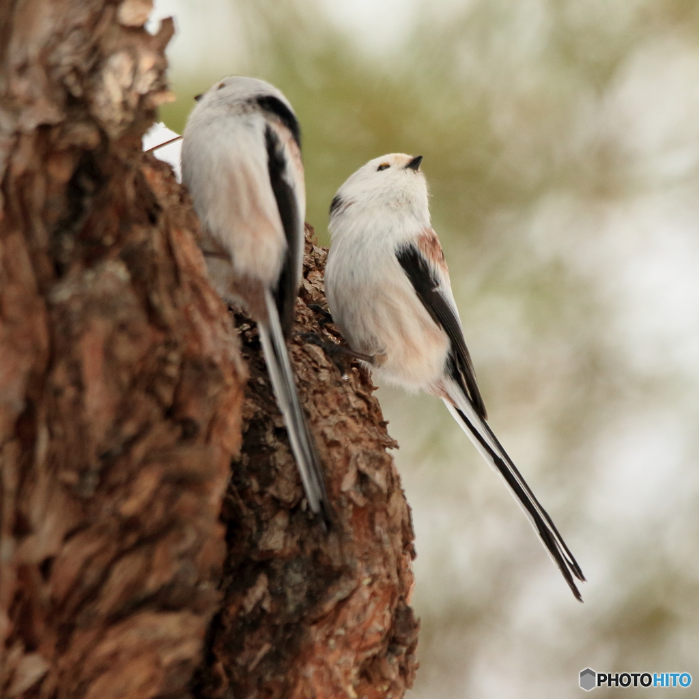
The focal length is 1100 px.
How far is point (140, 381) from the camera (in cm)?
24.5
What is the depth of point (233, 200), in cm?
30.4
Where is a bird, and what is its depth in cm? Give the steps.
Position in the image: (255, 229)
Edge pixels: (227, 79), (325, 523)
Size in pixels = sqrt((325 - 227)^2 + (523 - 79)^2) = 455 px
Physical size: about 12.8 cm
Distance = focal length * physical size / size in pixels = 1100 * 12.8 / 455 = 30.9 cm
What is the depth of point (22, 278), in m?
0.235
